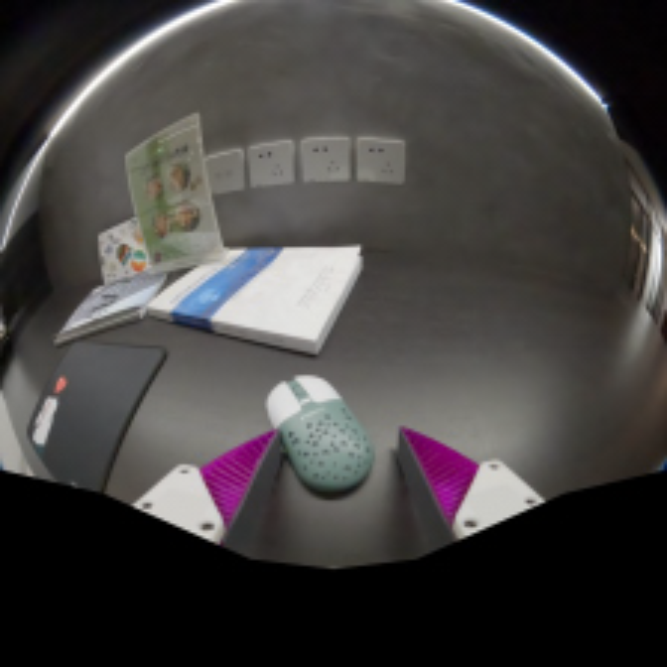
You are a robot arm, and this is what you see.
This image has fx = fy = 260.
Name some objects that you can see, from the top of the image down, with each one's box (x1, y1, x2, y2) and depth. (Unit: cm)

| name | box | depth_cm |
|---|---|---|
| white wall socket | [357, 137, 405, 185] | 39.2 |
| white wall socket | [301, 137, 351, 182] | 39.8 |
| white wall socket | [247, 140, 295, 188] | 40.6 |
| white wall socket | [205, 149, 244, 194] | 40.7 |
| white book | [149, 247, 363, 354] | 33.1 |
| green and white computer mouse | [268, 375, 375, 494] | 15.7 |
| white wall socket | [134, 465, 226, 545] | 7.0 |

